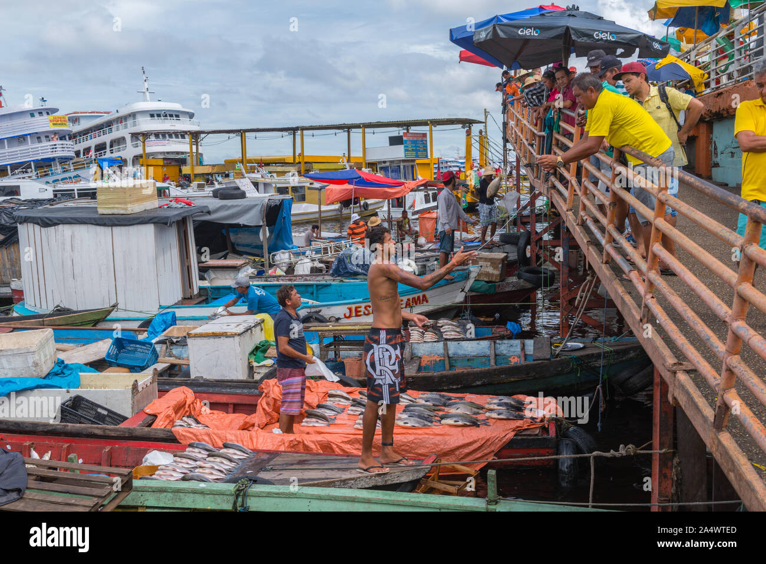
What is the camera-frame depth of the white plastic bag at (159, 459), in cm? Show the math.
Opposite edges: (143, 458), (173, 458)
Real span parallel to the image plane ≈ 32.3 cm
Apparent span = 173 - 143 = 30 px
Focal length ≈ 610 px
Distance from the camera = focal length * real span / apparent span = 610 * 32.3 / 30 = 656.8 cm
